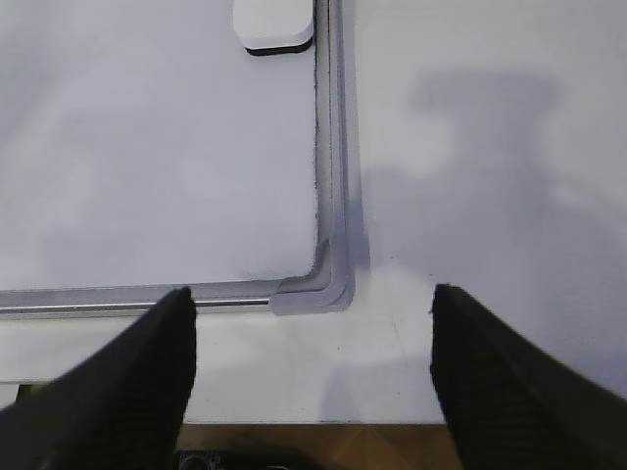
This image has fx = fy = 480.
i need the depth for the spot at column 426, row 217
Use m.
Approximately 0.324 m
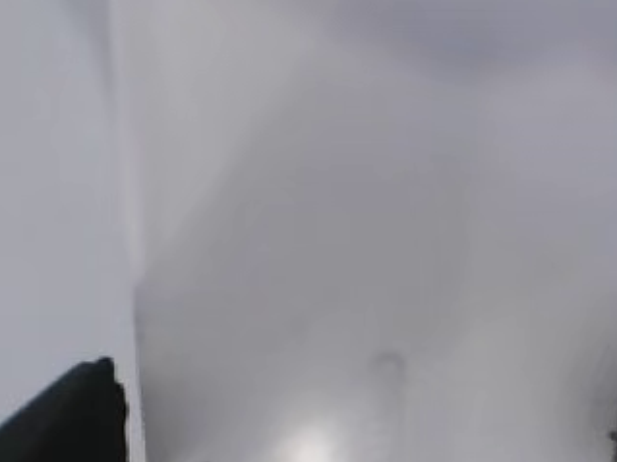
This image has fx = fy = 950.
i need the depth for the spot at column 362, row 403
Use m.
Approximately 0.115 m
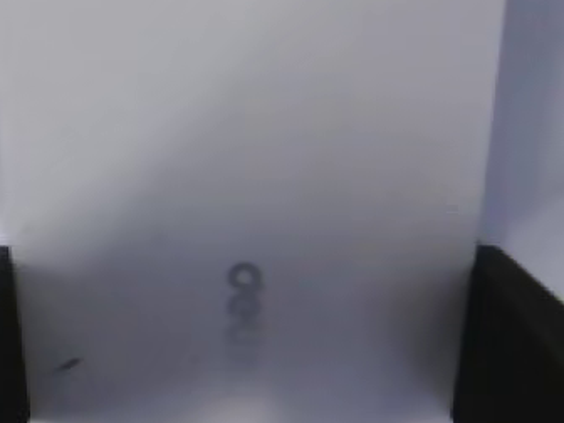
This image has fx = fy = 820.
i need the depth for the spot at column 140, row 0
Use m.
Approximately 0.094 m
